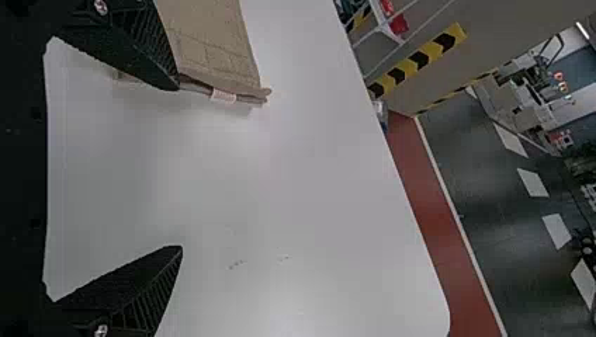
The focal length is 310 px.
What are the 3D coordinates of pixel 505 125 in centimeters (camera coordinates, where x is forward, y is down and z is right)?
(651.5, -89.5, 436.6)

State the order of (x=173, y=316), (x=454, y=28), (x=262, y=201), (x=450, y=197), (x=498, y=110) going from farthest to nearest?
1. (x=498, y=110)
2. (x=450, y=197)
3. (x=454, y=28)
4. (x=262, y=201)
5. (x=173, y=316)

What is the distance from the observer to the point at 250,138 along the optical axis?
31.1 centimetres

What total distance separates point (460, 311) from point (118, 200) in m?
2.40

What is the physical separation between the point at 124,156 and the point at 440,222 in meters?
2.56

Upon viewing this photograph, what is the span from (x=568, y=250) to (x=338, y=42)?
6.96 metres

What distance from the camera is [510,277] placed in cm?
296.5

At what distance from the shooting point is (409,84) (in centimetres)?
235.7

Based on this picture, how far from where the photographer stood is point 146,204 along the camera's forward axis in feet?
0.71

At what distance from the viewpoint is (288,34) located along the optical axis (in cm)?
44.6

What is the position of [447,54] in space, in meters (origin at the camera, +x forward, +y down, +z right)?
(2.085, -0.779, 0.999)

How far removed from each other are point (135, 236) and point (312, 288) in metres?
0.16

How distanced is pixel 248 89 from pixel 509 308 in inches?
127.02

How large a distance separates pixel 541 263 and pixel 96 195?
16.561ft

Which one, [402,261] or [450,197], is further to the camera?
[450,197]

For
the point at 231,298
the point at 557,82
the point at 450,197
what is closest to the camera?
the point at 231,298

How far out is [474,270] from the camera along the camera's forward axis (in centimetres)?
246.5

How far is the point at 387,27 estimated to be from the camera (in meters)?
1.96

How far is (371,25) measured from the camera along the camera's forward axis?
241.9 cm

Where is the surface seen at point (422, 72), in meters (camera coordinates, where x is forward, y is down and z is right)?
(2.229, -0.697, 0.880)

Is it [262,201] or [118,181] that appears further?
[262,201]

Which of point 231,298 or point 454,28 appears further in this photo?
point 454,28

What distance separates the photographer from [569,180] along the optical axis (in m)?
9.20
